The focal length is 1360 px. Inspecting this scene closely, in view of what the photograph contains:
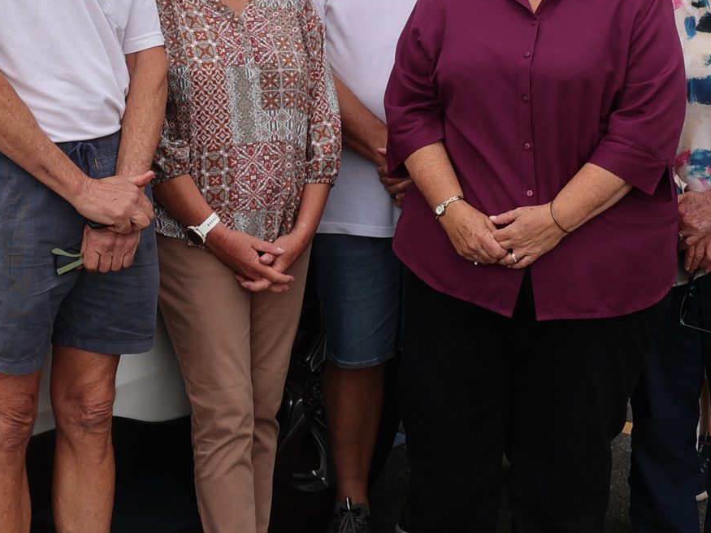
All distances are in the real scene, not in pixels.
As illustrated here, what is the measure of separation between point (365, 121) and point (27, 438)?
118 centimetres

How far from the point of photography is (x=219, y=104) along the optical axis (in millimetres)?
3230

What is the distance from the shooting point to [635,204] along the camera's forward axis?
314cm

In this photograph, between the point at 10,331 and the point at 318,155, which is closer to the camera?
the point at 10,331

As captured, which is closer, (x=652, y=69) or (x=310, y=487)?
(x=652, y=69)

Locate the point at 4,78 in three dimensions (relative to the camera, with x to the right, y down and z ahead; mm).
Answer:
(-710, -383, 2787)

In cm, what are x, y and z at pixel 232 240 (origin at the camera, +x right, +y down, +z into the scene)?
(-29, -6, 323)

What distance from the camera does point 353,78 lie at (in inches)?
143

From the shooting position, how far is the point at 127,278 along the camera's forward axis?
3.04 meters

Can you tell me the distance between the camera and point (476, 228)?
3.09m

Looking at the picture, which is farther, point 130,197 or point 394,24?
point 394,24

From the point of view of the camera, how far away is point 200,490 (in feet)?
11.1

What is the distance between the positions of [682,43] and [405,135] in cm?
78

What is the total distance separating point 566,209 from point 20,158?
118 cm

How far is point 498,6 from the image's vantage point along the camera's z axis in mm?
3119

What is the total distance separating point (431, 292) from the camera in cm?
327

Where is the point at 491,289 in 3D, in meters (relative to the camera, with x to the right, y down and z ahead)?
(0.31, 0.05, 3.14)

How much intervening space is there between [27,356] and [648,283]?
4.59 feet

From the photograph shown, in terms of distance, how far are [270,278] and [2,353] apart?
687 millimetres

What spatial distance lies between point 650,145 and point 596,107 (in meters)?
0.15

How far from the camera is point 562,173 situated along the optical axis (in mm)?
3091
